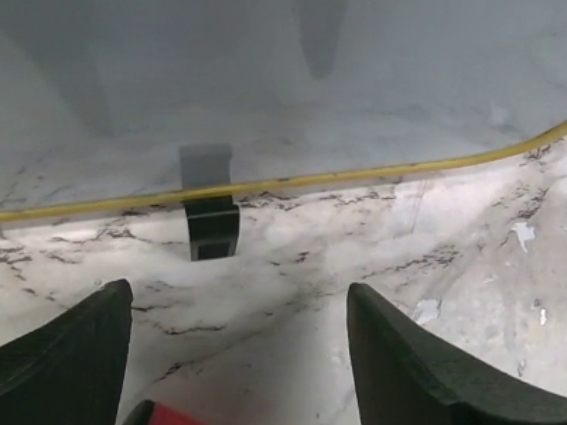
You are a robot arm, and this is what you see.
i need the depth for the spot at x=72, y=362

About 100 mm

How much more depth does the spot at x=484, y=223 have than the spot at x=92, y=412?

About 64 mm

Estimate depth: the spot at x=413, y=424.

About 82 mm

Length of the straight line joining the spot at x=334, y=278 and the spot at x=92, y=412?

About 81 mm

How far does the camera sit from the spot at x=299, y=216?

About 166 mm

